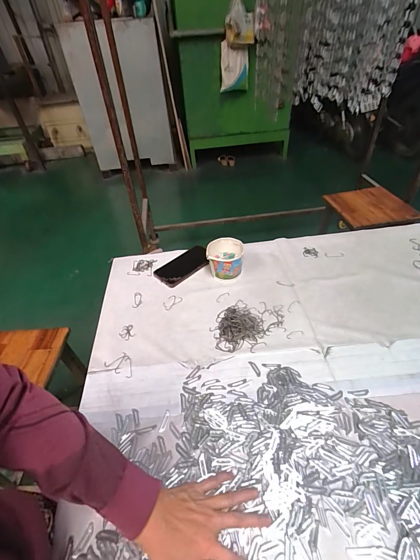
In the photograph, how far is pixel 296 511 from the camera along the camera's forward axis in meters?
0.389

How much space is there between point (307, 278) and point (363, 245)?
0.760ft

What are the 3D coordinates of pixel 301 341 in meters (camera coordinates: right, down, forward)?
(0.188, 0.125, 0.600)

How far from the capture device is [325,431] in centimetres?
46.3

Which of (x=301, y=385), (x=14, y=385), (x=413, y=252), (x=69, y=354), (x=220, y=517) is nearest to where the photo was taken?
(x=14, y=385)

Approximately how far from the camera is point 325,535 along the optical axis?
1.236ft

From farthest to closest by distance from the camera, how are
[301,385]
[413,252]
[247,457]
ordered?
[413,252], [301,385], [247,457]

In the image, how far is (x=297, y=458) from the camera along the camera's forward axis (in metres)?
0.439

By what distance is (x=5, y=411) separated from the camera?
28.7 cm

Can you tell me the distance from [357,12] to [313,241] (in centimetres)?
134.0

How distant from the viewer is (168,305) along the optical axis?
0.694 m

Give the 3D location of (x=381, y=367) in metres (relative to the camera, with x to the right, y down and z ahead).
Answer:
(0.321, 0.165, 0.548)

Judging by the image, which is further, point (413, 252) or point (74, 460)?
point (413, 252)

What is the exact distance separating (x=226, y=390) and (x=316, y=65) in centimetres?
181.4

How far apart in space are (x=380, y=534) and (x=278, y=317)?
1.225 ft

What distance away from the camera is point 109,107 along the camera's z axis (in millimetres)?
1166

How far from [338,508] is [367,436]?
0.373ft

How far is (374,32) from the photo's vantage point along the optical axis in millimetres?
1452

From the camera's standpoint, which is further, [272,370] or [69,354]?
[69,354]

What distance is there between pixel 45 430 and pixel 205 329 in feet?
1.225

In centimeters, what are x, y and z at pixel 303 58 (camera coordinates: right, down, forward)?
(49.8, -117.8, 155.4)

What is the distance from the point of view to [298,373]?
54.1 centimetres
